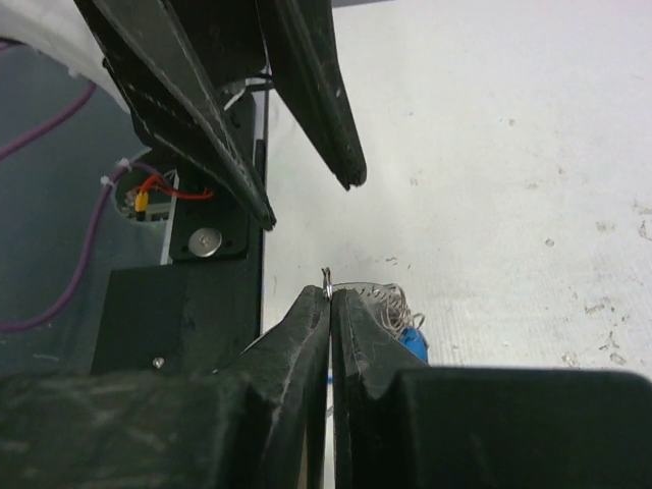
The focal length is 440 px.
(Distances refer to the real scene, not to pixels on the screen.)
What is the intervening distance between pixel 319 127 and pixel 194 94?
45 mm

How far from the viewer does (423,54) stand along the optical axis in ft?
1.62

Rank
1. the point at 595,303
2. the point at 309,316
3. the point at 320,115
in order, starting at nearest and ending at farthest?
the point at 309,316 → the point at 320,115 → the point at 595,303

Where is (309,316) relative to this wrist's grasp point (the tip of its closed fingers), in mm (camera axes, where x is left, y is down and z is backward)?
(6, 0, 36)

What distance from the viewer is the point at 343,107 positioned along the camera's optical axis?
0.15 meters

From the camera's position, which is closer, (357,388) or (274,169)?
(357,388)

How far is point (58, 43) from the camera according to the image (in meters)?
0.35

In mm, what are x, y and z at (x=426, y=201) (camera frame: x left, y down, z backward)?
(-90, -39, -393)

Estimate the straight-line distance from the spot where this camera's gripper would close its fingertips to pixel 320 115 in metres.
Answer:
0.06

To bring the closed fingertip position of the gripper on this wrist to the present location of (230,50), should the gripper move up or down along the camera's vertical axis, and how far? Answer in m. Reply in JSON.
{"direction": "up", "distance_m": 0.098}

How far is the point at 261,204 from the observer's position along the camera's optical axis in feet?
0.49

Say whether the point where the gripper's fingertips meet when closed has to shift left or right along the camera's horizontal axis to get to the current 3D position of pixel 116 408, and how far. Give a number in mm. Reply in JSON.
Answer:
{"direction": "left", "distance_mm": 17}

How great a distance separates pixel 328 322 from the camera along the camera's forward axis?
12.9 cm

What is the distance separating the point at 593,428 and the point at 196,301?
0.37 m

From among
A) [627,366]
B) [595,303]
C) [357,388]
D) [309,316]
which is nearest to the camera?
[357,388]

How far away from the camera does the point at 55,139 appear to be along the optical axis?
499 millimetres

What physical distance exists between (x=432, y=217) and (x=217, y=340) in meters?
0.21

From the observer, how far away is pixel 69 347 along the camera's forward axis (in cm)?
36.8

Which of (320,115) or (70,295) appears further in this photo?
(70,295)

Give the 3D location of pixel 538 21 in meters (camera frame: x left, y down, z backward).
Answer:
(-0.245, -0.257, -0.498)

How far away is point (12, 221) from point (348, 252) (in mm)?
340

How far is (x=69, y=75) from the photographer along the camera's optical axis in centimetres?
55.4

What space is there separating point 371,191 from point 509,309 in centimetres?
15.8

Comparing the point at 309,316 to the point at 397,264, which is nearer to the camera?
the point at 309,316

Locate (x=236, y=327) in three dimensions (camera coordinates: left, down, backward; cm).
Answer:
(7.1, 6.6, -35.6)

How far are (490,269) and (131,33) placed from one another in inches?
11.93

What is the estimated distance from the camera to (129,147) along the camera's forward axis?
18.76 inches
